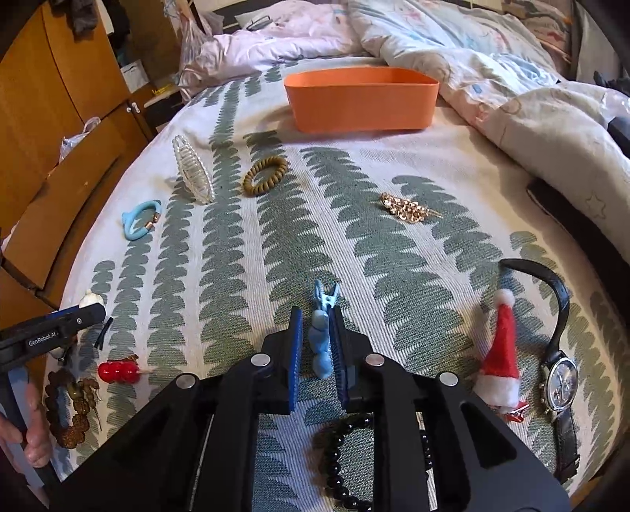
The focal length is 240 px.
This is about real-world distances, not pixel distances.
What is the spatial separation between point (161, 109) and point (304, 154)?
59.84 inches

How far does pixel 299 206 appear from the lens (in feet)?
0.68

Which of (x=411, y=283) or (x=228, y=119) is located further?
(x=228, y=119)

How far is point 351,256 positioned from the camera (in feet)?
0.54

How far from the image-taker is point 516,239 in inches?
6.11

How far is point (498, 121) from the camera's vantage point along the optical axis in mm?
207

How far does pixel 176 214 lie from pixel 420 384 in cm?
29.6

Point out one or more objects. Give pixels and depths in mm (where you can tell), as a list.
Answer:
- wooden wardrobe (47, 130)
- light blue clip (323, 335)
- watch (559, 374)
- gold brooch (408, 207): 185 mm
- orange bin (360, 101): 237 mm
- Santa hat clip (500, 355): 91 mm

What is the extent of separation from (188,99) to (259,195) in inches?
36.35

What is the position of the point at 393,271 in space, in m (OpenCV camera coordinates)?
(0.054, 0.013, 0.154)

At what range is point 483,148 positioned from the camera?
9.33 inches

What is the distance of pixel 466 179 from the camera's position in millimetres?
209

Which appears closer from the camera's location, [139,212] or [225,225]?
[225,225]

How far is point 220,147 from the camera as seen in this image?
13.16 inches

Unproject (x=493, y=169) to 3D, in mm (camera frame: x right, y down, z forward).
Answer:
(212, -97, 213)

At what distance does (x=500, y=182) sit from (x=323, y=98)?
22.1 centimetres

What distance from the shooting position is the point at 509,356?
0.288 ft
